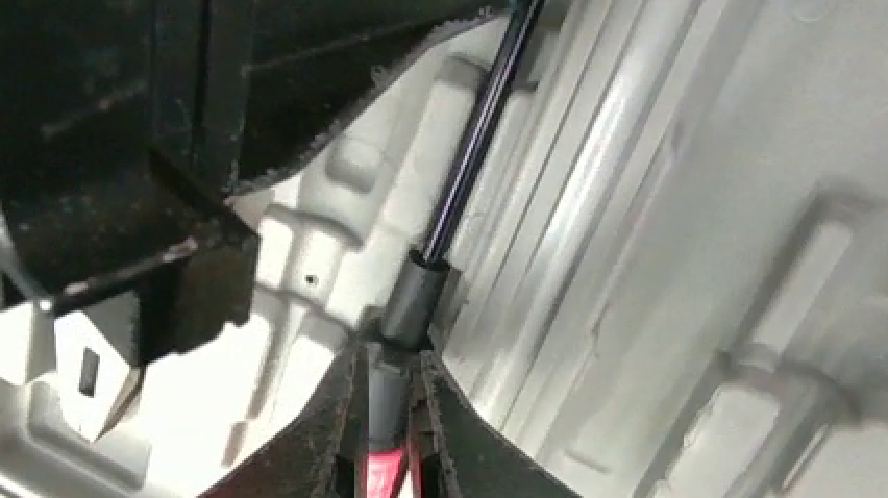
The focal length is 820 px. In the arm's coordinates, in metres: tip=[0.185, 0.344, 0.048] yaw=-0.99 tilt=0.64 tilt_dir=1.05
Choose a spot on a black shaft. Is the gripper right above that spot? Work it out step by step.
Black shaft: pixel (490, 103)
Where the gripper would land: (407, 336)
Offset right in the image ≈ 0.015 m
Offset up in the image ≈ 0.046 m
Image right, in the arm's axes = (cos(yaw), sin(yaw)) = (cos(-0.99), sin(-0.99)) = (0.549, -0.836)
Image up, in the arm's axes = (-sin(yaw), cos(yaw)) = (0.836, 0.549)
Move = offset right × image right + offset up × image up = 0.015 × (0.549, -0.836) + 0.046 × (0.836, 0.549) = (0.047, 0.013) m
Goal = tip + move = (0.185, 0.344) + (0.047, 0.013) = (0.232, 0.357) m
Distance to move = √(0.047² + 0.013²) = 0.049 m
Lined up (within 0.02 m)? 0.049 ≥ 0.02, so no
